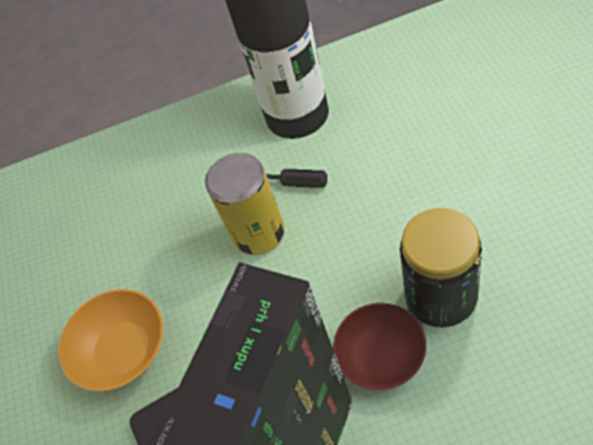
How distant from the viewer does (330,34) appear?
217.9cm

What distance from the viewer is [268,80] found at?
2.727 feet

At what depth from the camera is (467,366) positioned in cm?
71.1

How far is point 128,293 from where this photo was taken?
0.800 m

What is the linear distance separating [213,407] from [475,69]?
0.649m

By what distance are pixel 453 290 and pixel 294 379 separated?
0.222 m

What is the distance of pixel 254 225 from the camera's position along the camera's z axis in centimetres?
77.5

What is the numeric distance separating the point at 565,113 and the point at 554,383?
353 millimetres

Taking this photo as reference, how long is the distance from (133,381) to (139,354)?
1.22 inches

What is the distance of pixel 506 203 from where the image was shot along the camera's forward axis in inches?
31.76

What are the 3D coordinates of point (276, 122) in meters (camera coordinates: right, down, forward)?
(-0.026, -0.129, 0.901)

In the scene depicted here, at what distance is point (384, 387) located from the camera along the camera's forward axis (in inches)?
27.28

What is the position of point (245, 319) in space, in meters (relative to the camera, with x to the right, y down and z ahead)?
(-0.036, 0.067, 0.480)

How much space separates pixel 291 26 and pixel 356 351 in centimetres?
36.4

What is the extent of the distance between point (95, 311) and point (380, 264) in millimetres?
334

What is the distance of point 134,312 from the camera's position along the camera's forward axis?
2.649 ft

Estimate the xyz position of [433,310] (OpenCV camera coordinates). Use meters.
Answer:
(0.140, 0.089, 0.701)

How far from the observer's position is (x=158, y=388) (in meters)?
0.763
